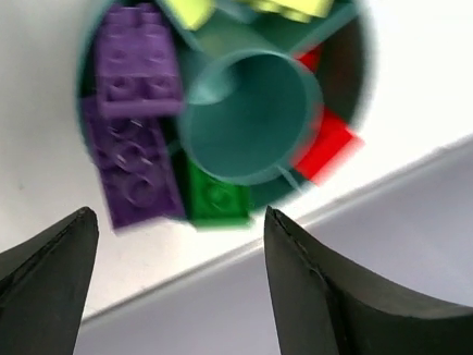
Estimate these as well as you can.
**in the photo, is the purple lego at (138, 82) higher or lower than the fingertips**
higher

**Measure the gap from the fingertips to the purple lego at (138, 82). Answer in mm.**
60 millimetres

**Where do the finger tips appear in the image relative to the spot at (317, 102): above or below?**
below

